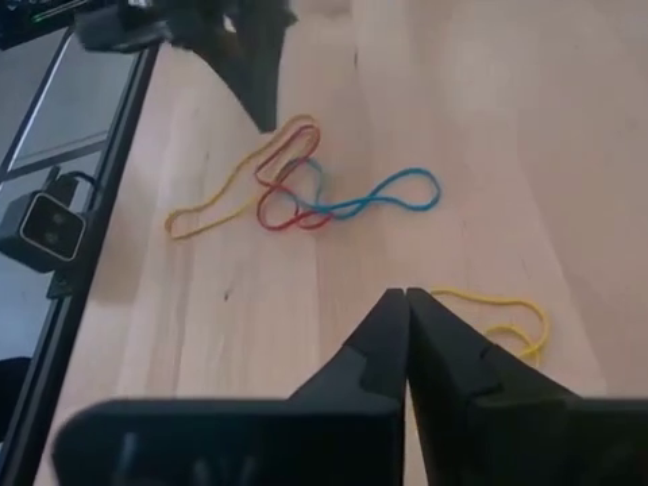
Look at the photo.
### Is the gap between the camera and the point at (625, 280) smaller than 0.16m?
Nope.

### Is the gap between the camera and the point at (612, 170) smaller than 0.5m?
Yep.

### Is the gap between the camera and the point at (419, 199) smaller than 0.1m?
Nope.

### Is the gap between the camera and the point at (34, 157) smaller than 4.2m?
Yep.

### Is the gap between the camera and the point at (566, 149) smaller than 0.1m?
Nope.

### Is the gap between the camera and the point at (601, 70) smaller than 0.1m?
Nope.

